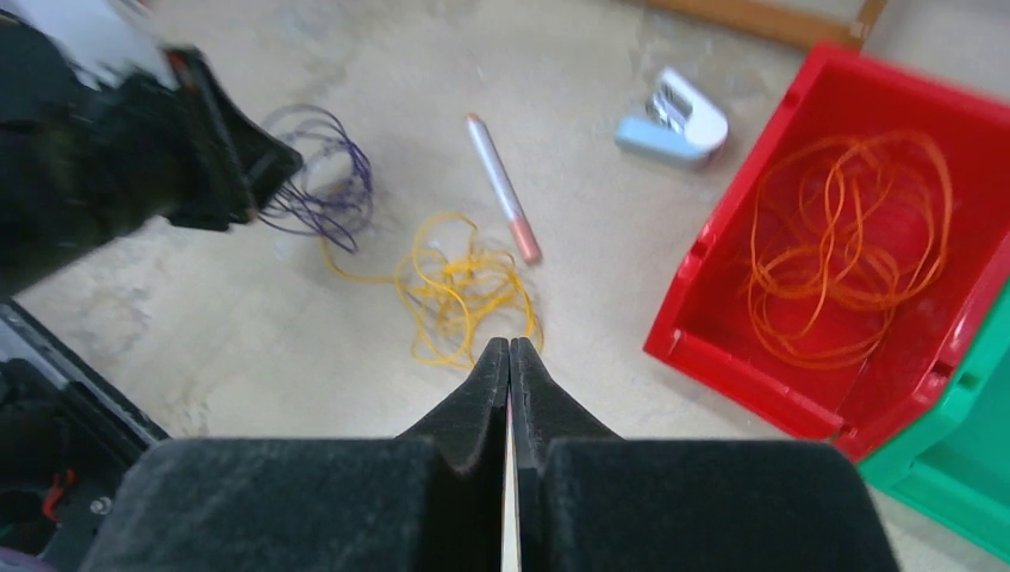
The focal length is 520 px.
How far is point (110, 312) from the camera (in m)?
0.465
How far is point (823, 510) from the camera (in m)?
0.031
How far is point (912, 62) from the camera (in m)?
0.317
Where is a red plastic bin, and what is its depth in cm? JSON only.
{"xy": [850, 405], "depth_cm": 27.9}
